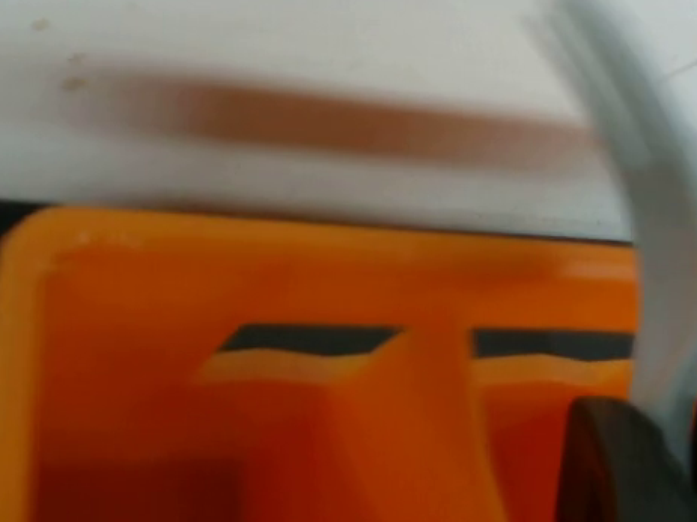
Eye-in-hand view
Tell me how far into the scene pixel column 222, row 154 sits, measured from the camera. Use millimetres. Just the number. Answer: 251
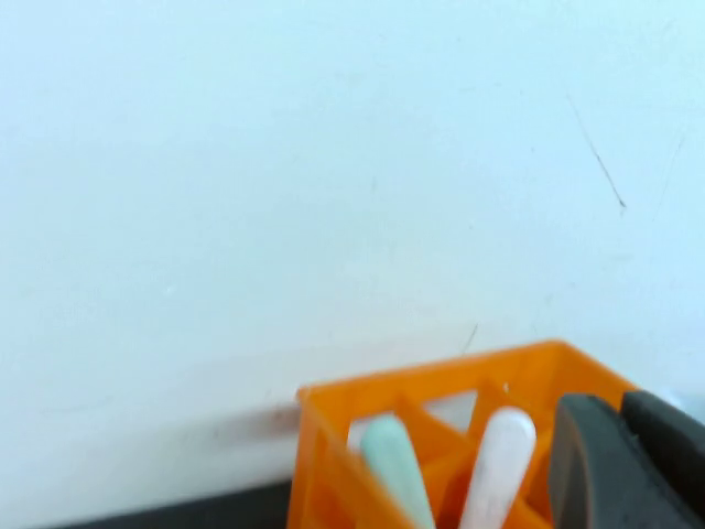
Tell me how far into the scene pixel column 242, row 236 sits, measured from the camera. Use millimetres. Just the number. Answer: 375
